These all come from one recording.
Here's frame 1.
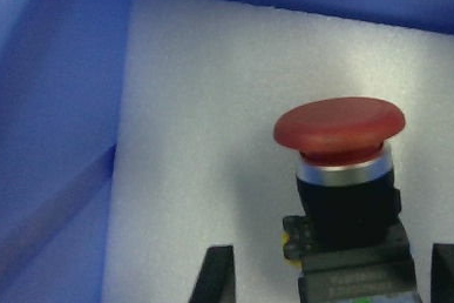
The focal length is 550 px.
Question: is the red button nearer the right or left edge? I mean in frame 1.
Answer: Right

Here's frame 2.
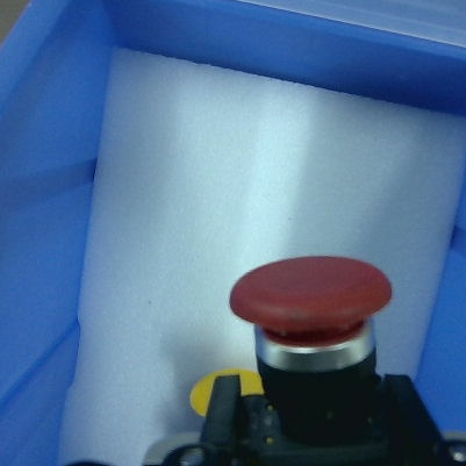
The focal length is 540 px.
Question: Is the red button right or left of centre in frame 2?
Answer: Right

